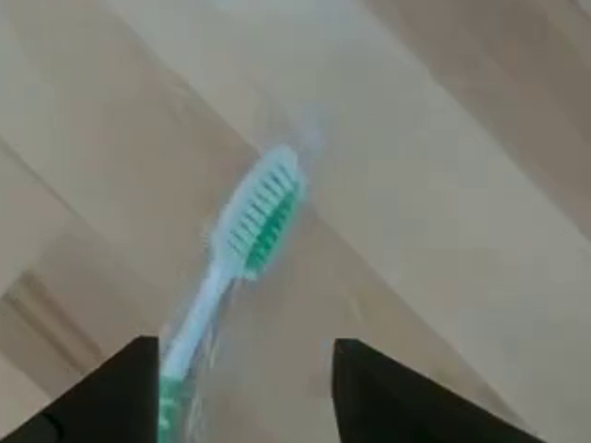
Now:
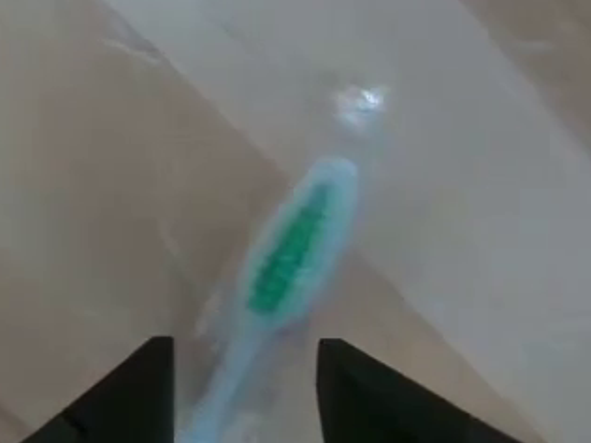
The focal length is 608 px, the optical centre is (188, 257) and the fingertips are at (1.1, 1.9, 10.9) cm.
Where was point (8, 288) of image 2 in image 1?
[86, 247]
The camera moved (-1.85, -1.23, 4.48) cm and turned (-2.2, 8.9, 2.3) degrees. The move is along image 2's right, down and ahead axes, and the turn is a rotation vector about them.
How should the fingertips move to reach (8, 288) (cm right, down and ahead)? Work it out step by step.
Same point in image 1: (86, 247)
Lens distortion: small
Without the rotation = (86, 247) rotated by (2.2, -8.9, -2.3) degrees = (-16, 229)
Parallax in y = 229 − 288 = -59 px
Pixels from centre = 229 − 257 = -28 px
Depth = (focal length × move down − pixels from centre × move ahead) ÷ parallax = (608 × (-1.23) − (-28) × 4.48) ÷ (-59) = (-747.84 − (-125.44)) ÷ (-59) = -622.4 ÷ (-59) = 10.5 cm
Right of the camera = (x − centre x) × depth ÷ focal length = (8 − 188) × 10.5 ÷ 608 = -3.1 cm
Down from the camera = (y − centre y) × depth ÷ focal length = (288 − 257) × 10.5 ÷ 608 = 0.5 cm
Offset = (right, down, depth) − fingertips = (-3.1, 0.5, 10.5) − (1.1, 1.9, 10.9) = (-4.2, -1.4, -0.4) cm
Would closing now pinch that exact spot? maybe
